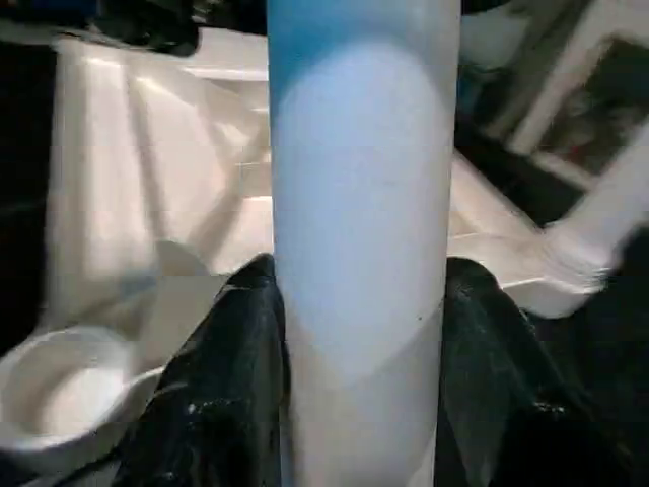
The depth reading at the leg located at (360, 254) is 3.2 inches.
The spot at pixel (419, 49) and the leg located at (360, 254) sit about 1.6 inches from each other.
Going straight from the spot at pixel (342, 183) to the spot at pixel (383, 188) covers 0.3 inches.
